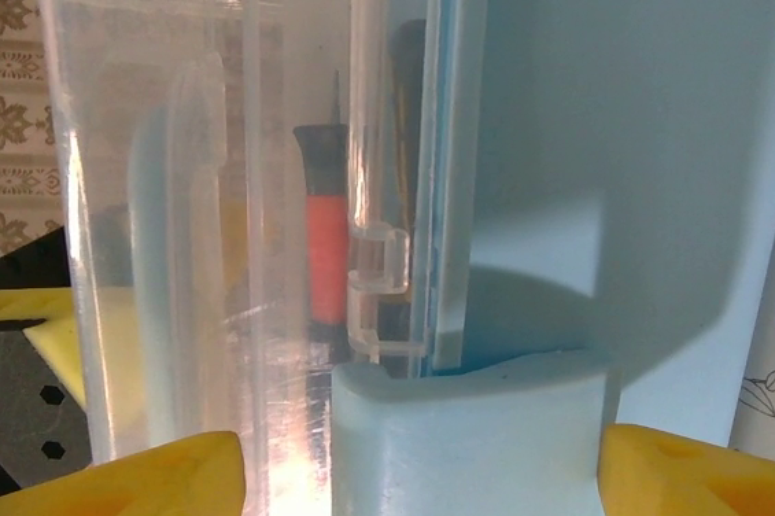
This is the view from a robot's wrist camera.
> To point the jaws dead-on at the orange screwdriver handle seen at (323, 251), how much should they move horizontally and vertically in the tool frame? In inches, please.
0.7in left and 1.3in up
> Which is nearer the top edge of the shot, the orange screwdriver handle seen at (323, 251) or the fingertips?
the orange screwdriver handle seen at (323, 251)
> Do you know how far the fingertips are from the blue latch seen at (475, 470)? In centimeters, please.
1.3cm
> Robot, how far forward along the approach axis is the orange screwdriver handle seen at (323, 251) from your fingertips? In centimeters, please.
1.4cm
